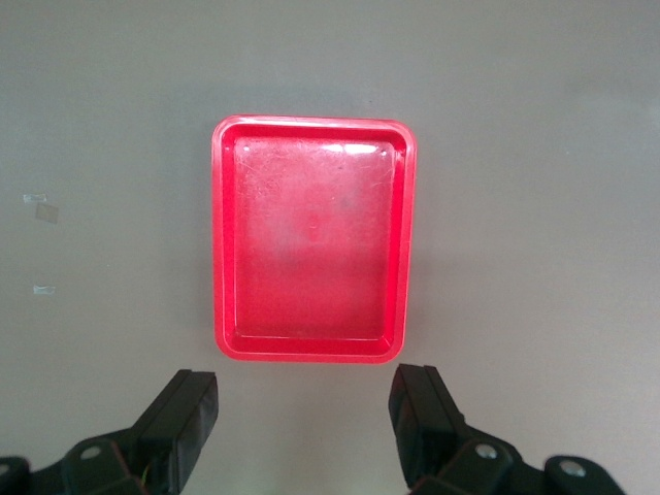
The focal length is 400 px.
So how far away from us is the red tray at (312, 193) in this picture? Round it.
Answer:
55 cm
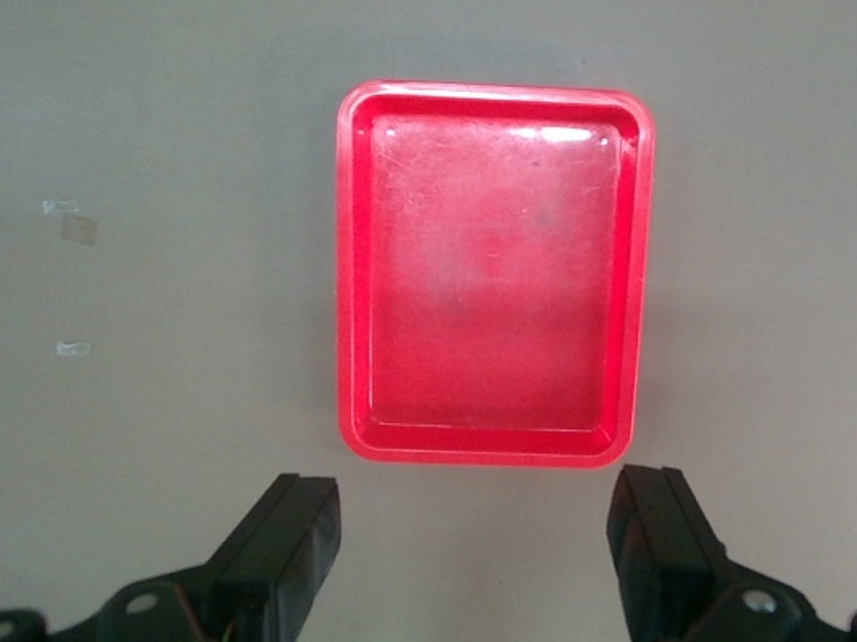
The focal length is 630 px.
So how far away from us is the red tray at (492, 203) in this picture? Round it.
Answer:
55 cm
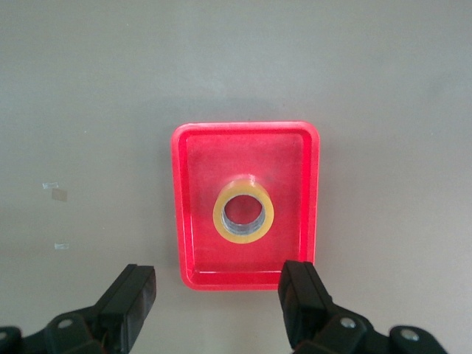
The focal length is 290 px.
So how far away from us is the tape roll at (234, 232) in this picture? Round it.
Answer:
53 cm
